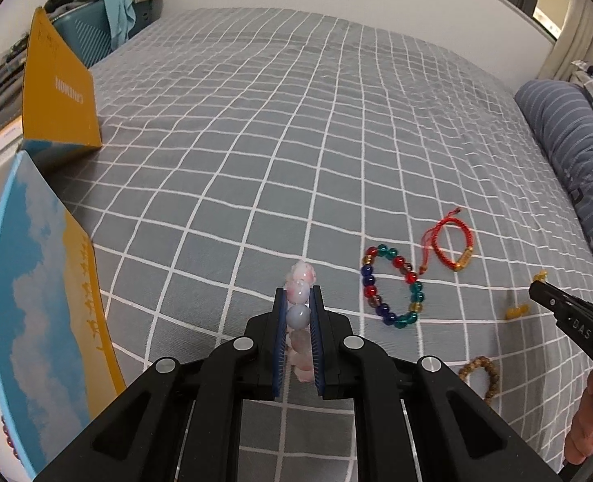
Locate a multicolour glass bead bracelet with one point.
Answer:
[393, 285]

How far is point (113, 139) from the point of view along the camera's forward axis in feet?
0.867

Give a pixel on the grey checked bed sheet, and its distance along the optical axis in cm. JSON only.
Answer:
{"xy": [299, 132], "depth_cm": 29.5}

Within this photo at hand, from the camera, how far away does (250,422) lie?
0.419 feet

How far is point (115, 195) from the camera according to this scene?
20.7 cm

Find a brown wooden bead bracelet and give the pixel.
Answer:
[482, 377]

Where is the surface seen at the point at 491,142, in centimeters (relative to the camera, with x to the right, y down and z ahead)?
(43.0, -21.4, 39.8)

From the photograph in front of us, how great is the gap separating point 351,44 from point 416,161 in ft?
1.679

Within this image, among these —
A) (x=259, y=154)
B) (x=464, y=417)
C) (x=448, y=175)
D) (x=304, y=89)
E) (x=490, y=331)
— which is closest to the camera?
(x=464, y=417)

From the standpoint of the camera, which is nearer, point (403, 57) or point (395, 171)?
point (395, 171)

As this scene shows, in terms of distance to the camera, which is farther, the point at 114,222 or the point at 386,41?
the point at 386,41

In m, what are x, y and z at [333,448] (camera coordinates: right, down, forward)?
(0.025, 0.138, 0.123)

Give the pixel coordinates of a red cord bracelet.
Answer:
[450,246]

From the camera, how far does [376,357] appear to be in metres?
0.067

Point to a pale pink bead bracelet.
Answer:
[303,277]

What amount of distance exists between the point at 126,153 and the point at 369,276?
1.016ft

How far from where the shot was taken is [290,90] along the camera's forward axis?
36.9cm

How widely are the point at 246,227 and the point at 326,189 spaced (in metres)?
0.090

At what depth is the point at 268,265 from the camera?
7.45 inches

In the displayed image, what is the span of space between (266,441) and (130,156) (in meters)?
0.320

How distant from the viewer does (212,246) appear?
19.0 cm

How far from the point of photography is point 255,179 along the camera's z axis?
0.238 meters
